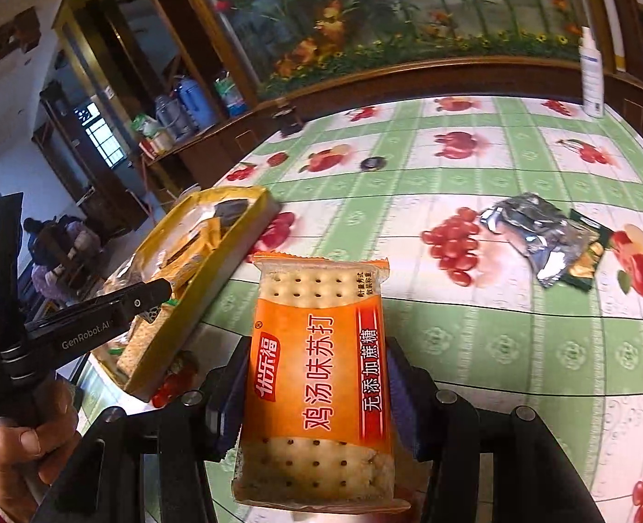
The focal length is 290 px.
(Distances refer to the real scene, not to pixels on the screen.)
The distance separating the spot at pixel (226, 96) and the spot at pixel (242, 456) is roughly 1.690 m.
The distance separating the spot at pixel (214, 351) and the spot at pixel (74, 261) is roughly 3.236 m.
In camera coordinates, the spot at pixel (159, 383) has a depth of 0.232 m.
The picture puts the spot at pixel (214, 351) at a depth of 0.241 m.
